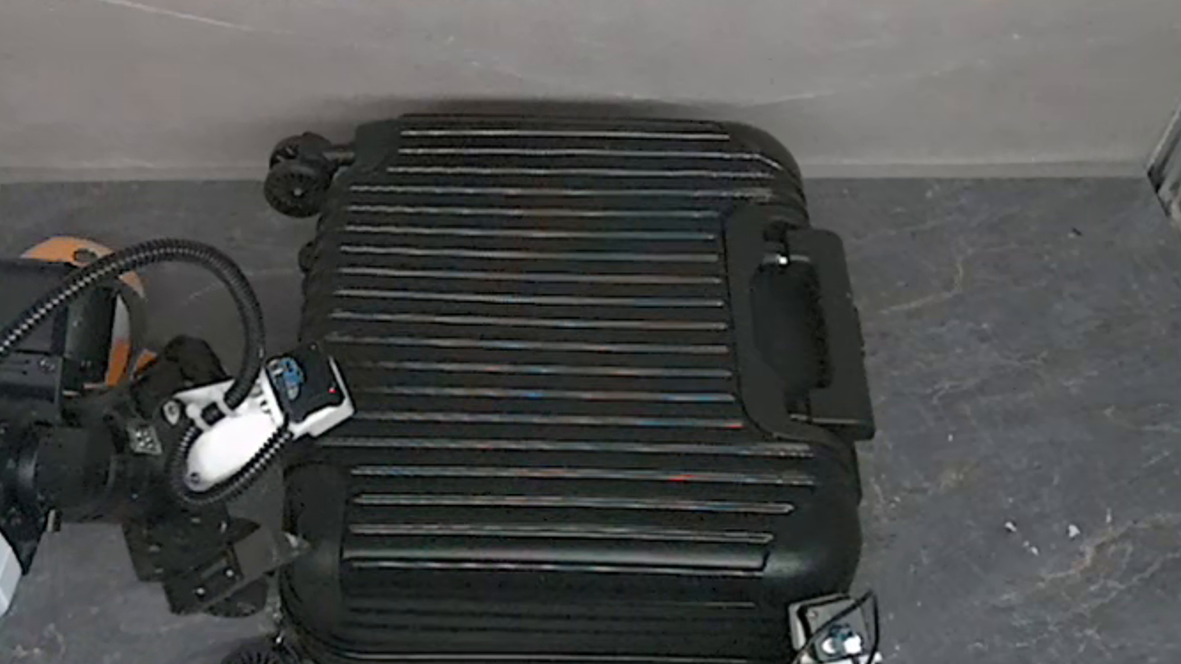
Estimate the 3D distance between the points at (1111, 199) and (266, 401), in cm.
92.9
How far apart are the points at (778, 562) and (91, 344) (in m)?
0.399
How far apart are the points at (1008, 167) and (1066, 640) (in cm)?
50.2
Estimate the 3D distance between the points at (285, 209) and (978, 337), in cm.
60.1
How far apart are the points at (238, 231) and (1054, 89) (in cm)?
76.7
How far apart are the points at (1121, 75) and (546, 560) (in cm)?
78.8
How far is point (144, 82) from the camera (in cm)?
120.1
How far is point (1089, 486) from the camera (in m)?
1.026
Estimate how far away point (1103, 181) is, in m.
1.230
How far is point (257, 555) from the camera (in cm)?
67.6
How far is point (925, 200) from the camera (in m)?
1.226
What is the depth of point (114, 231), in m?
1.199
